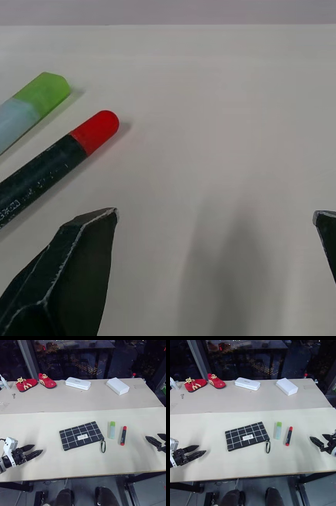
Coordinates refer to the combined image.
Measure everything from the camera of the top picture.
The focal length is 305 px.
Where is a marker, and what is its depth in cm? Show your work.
Position in the image: (28, 189)
Opposite edges: (17, 170), (38, 197)
Size in the image = √((38 − 17)² + (197 − 170)²) = 34 px
True size ≈ 2.0 cm
Distance = focal length × true size / size in the image = 305 × 2.0 / 34 = 17.9 cm
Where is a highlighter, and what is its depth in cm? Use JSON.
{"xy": [4, 131], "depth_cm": 20.4}
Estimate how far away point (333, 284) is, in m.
0.128
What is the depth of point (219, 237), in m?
0.149
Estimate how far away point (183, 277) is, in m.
0.138
